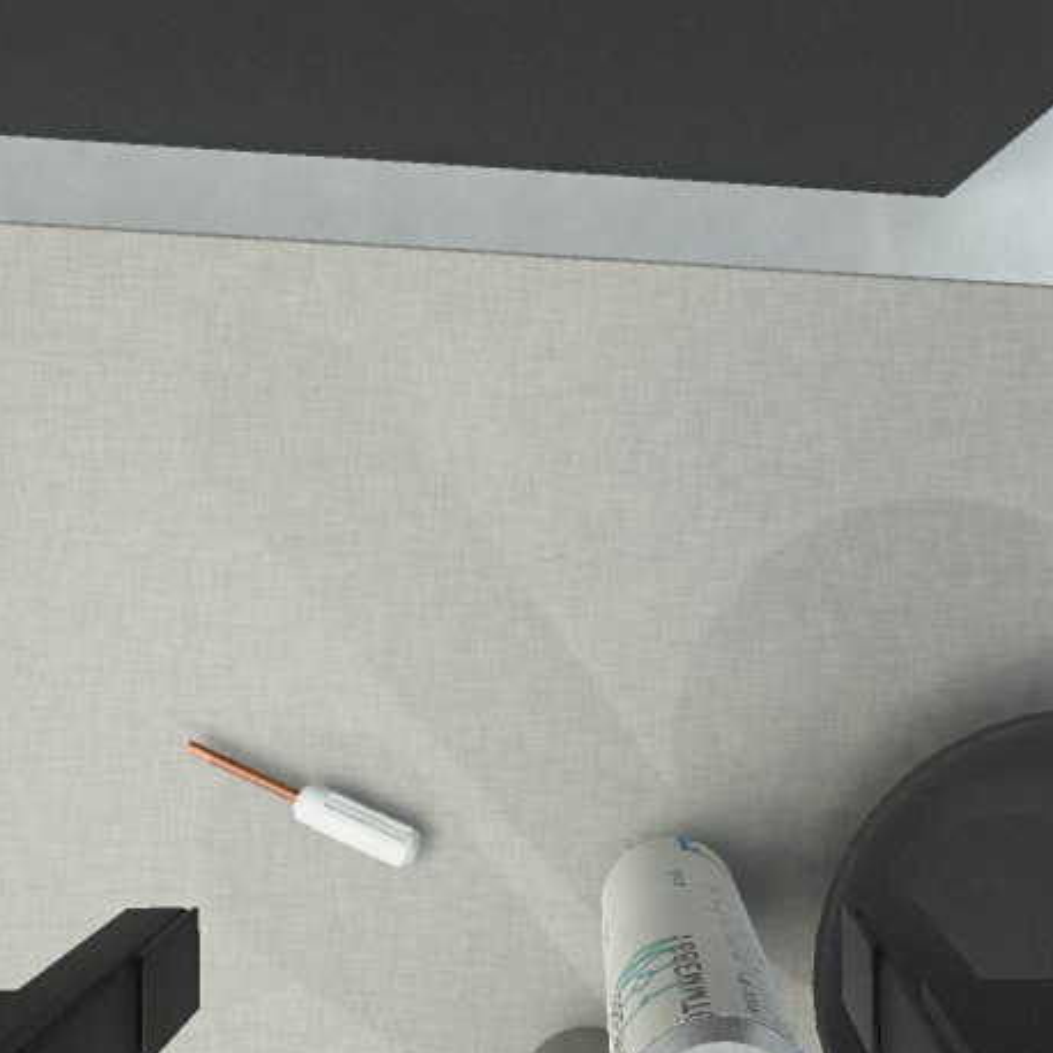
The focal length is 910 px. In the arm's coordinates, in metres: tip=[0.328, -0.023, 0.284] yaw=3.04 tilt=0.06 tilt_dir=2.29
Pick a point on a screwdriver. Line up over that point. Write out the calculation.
Screwdriver: pixel (332, 812)
Going straight down, the gripper lands at: (553, 697)
Error right in the picture ≈ -0.082 m
Error up in the picture ≈ -0.037 m
Picture right, in the arm's axes = (cos(yaw), sin(yaw)) = (cos(3.04), sin(3.04)) = (-0.995, 0.101)
Picture up, in the arm's axes = (-sin(yaw), cos(yaw)) = (-0.101, -0.995)
Move = error right × picture right + error up × picture up = -0.082 × (-0.995, 0.101) + (-0.037) × (-0.101, -0.995) = (0.085, 0.029) m
New position = tip + move = (0.328, -0.023) + (0.085, 0.029) = (0.413, 0.006) m
Length of the move = √(0.085² + 0.029²) = 0.090 m
Lined up before the move (within 0.02 m)? 0.090 ≥ 0.02, so no
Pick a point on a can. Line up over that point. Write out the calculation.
Can: pixel (688, 973)
Going straight down, the gripper lands at: (553, 697)
Error right in the picture ≈ 0.040 m
Error up in the picture ≈ -0.054 m
Picture right, in the arm's axes = (cos(yaw), sin(yaw)) = (cos(3.04), sin(3.04)) = (-0.995, 0.101)
Picture up, in the arm's axes = (-sin(yaw), cos(yaw)) = (-0.101, -0.995)
Move = error right × picture right + error up × picture up = 0.040 × (-0.995, 0.101) + (-0.054) × (-0.101, -0.995) = (-0.034, 0.058) m
New position = tip + move = (0.328, -0.023) + (-0.034, 0.058) = (0.294, 0.035) m
Length of the move = √((-0.034)² + 0.058²) = 0.067 m
Lined up before the move (within 0.02 m)? 0.067 ≥ 0.02, so no
